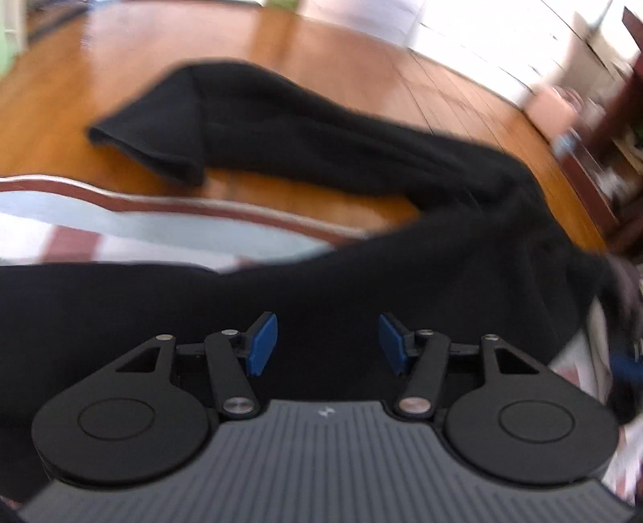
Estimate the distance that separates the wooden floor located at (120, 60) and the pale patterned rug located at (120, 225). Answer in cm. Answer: Estimated: 47.7 cm.
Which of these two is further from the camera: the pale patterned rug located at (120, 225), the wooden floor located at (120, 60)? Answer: The more distant is the wooden floor.
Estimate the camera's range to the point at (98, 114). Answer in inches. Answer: That's 12.0 in.
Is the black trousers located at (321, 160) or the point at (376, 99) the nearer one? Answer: Pretty sure it's the black trousers located at (321, 160).
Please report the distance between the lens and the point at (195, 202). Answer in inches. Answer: 10.6 in.
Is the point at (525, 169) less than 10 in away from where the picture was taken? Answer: no
